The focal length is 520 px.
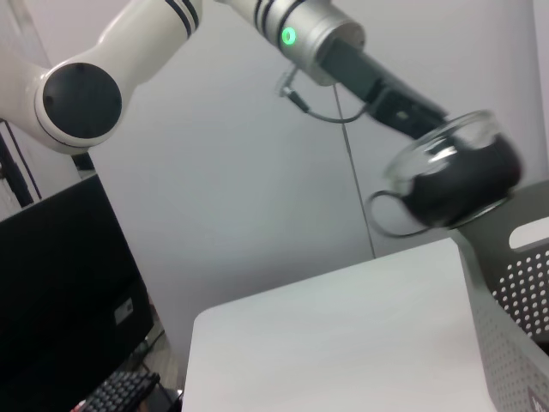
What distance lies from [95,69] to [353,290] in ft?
1.57

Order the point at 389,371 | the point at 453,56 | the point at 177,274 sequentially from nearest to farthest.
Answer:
1. the point at 389,371
2. the point at 453,56
3. the point at 177,274

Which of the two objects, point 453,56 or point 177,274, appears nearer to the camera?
point 453,56

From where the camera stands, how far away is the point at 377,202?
0.86 metres

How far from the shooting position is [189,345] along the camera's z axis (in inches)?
38.89

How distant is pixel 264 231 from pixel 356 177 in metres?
0.18

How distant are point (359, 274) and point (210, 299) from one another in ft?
0.96

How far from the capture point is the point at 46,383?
0.83m

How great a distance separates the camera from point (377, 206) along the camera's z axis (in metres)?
0.87

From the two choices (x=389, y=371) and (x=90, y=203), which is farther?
(x=90, y=203)

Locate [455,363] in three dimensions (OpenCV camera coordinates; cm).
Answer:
(19.0, 16.7, 56.9)

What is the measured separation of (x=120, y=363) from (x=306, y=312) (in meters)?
0.43

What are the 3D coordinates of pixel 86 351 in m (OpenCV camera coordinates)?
(-0.333, 0.245, 0.903)

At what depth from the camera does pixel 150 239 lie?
903 millimetres

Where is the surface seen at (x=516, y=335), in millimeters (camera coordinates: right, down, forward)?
(163, 86, 360)

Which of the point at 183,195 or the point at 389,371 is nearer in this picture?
the point at 389,371

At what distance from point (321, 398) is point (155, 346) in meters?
1.69

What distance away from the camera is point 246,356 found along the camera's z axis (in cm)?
69.6

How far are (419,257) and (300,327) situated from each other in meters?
0.22

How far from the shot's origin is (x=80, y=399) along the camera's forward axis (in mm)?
890

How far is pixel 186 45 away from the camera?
30.67 inches

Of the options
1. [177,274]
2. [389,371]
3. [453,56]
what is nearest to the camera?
[389,371]

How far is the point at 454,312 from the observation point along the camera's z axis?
651mm
